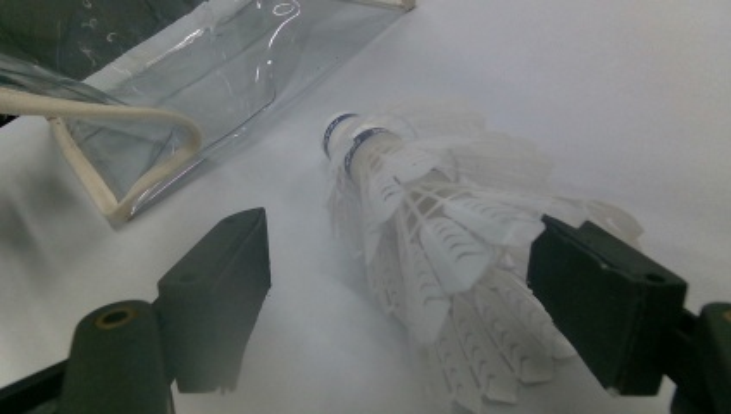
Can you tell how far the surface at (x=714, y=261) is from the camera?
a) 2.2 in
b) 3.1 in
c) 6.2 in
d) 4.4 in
d
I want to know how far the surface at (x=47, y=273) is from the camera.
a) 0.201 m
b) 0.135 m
a
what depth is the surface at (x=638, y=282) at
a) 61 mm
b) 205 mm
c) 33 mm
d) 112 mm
a
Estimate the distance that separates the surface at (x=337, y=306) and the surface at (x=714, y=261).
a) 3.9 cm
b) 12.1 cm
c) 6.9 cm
b
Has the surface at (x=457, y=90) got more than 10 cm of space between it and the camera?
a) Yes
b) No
a
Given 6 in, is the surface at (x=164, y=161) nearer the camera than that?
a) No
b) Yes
a
